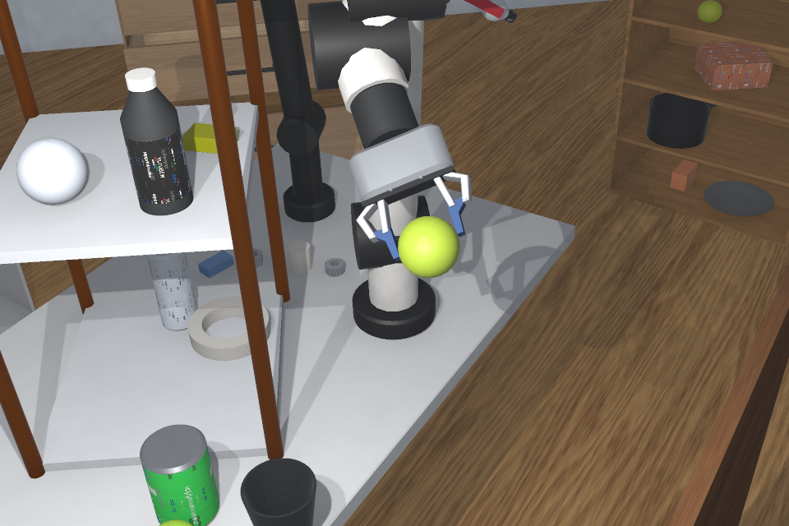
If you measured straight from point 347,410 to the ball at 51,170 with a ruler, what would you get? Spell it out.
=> forty-nine centimetres
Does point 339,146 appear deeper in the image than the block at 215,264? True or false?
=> true
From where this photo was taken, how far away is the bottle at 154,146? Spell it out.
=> ninety-five centimetres
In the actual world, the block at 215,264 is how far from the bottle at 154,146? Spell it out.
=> fifty-three centimetres
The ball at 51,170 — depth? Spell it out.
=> ninety-seven centimetres
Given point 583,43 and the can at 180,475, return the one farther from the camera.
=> point 583,43
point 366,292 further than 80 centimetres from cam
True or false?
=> true
